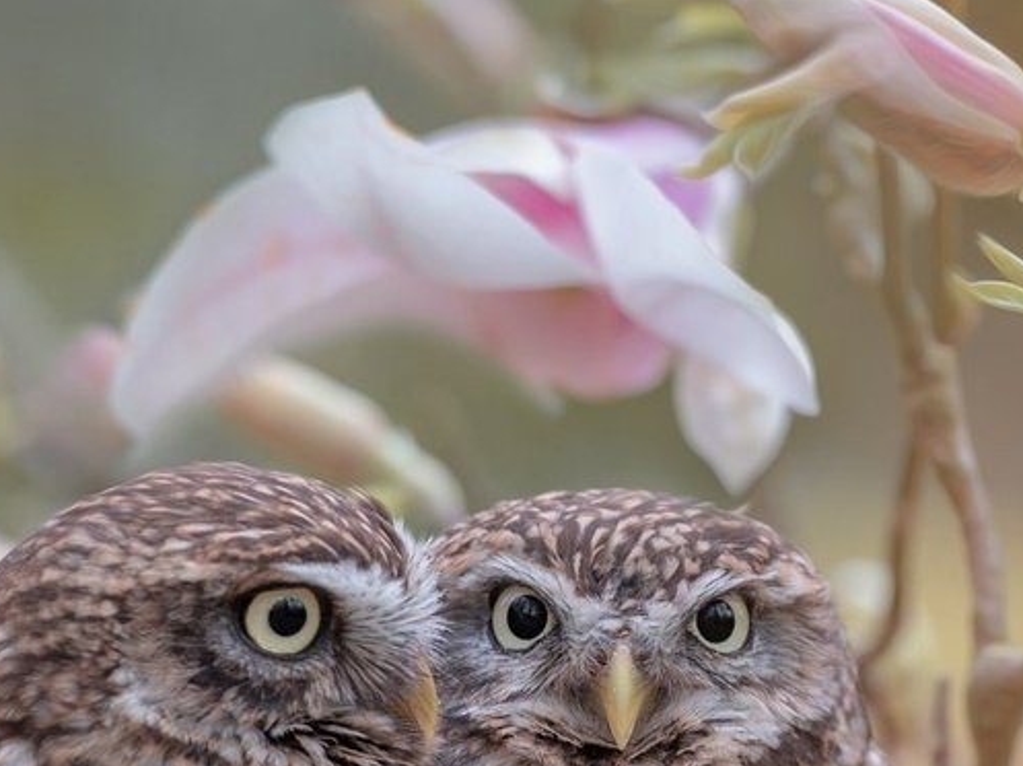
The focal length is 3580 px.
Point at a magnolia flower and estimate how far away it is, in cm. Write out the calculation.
Position in the image: (482, 270)
Endpoints: (180, 241), (777, 309)
Size in the image = sqrt((777 - 180)^2 + (309 - 241)^2) = 601 px
Real size ≈ 13.2 cm
Distance from the camera = focal length * real size / size in the image = 3580 * 13.2 / 601 = 78.6 cm
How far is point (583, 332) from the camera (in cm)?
81.2
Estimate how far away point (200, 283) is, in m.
0.799
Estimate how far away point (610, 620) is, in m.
0.800
